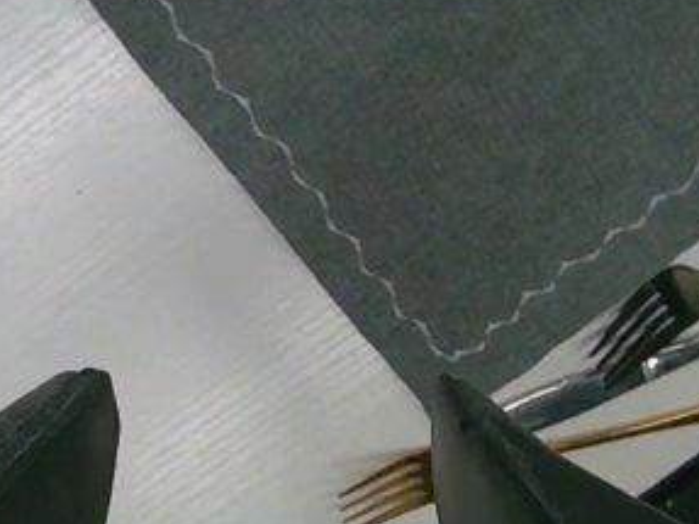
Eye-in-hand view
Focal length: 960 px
How far does the camera sit from the forks at 653,330, in m? Answer in a sentence.

It's roughly 0.389 metres from the lens.

Distance of point 597,386 from the lens, in m? Tell me briefly.

Somewhere near 0.390 metres.

What's the camera's distance to point 539,366, in m? Tell me briefly.

Looks like 0.386 metres.

Please estimate how far the forks at 653,330 lies from point 15,352. Use m. Tell me briefly.

Somewhere around 0.252 metres.

Is point 354,171 more distant from the camera than 0.7 metres?

No.

Guess how far point 303,181 is from the lens. Use m. Answer in a sentence.

The depth is 0.362 metres.

